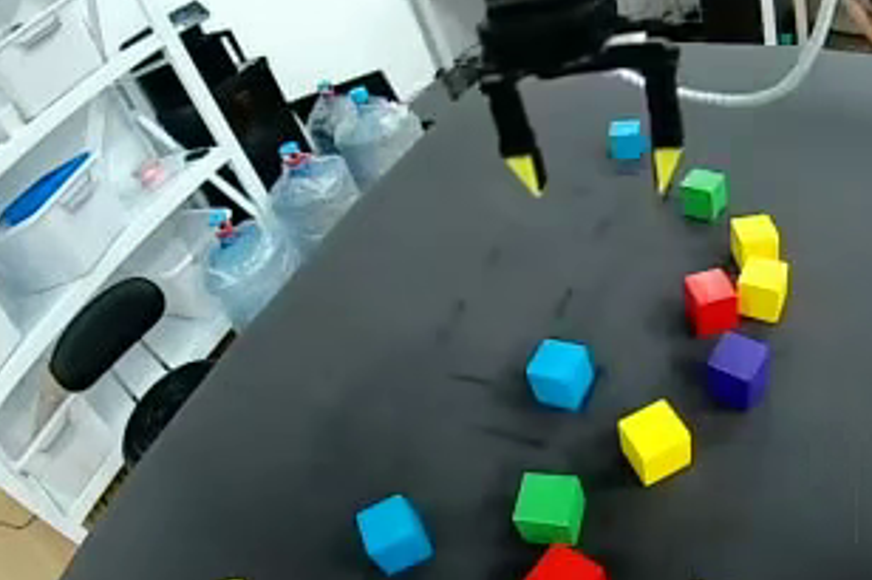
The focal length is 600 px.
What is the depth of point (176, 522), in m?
0.419
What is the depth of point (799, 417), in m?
0.317
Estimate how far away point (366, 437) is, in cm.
41.7
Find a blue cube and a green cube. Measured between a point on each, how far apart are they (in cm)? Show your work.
Blue cube: at (394, 538), depth ~ 31.9 cm
Green cube: at (553, 502), depth ~ 30.6 cm
Difference in the image plane ~ 8.8 cm
Depth difference = 31.9 - 30.6 = 1.3 cm
Distance = sqrt(difference in the image plane**2 + depth difference**2) = sqrt(8.8**2 + 1.3**2) = 8.9 cm
